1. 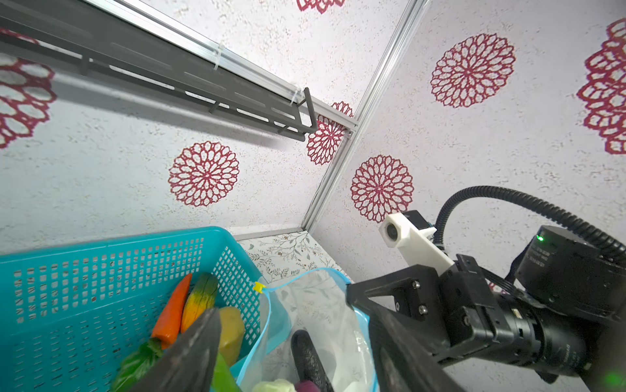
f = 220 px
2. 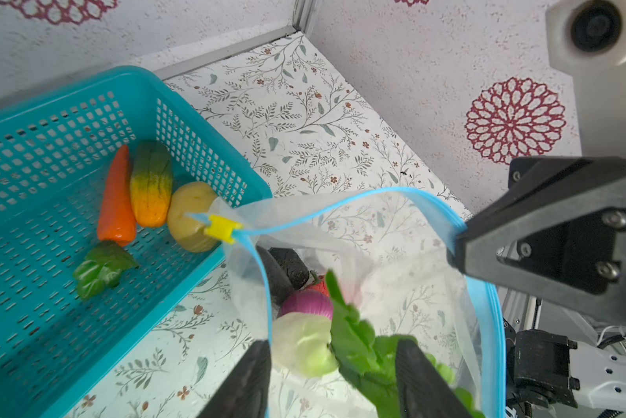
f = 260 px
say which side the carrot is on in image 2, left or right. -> Left.
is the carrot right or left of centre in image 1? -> Left.
